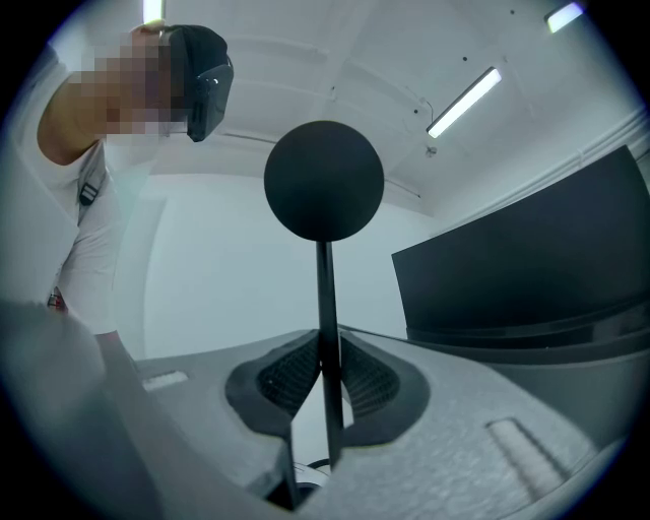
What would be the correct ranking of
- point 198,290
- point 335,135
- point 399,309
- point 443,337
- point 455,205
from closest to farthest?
point 335,135
point 443,337
point 198,290
point 399,309
point 455,205

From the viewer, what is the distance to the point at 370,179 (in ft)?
0.340

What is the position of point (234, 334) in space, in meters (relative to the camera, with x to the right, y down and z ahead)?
(-0.747, 0.621, 1.058)

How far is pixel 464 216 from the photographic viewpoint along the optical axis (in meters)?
2.054

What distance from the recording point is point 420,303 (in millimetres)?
372

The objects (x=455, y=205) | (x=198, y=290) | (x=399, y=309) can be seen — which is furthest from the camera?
(x=455, y=205)

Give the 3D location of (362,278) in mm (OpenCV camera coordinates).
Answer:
(392, 230, 1657)

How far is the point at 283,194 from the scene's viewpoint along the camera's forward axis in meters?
0.104

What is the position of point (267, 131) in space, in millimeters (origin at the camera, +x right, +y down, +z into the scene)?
(-910, -1958, 1891)

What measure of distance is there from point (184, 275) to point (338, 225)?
156.1cm

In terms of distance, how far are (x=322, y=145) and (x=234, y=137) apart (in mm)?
2787

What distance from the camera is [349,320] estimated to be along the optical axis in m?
1.448

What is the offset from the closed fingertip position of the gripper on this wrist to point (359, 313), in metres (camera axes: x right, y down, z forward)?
(0.341, 0.517, 1.404)

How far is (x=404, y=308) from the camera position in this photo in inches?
16.33

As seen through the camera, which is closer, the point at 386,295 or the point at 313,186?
the point at 313,186

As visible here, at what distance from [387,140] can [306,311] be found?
109.11 inches

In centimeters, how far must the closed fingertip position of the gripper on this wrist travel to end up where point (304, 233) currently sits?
7.1

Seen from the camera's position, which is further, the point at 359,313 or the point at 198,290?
the point at 359,313

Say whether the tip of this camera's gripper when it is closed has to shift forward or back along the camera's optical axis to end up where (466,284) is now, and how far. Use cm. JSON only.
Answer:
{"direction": "forward", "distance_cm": 16.2}

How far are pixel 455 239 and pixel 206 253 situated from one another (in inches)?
64.02

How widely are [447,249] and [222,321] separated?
57.34 inches

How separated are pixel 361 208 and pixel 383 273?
5.998ft

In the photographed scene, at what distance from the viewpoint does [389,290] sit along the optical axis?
5.724ft

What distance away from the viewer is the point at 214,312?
41.59 inches

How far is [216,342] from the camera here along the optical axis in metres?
0.983

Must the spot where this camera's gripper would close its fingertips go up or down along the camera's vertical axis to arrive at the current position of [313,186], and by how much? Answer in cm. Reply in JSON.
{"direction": "up", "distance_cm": 10.4}
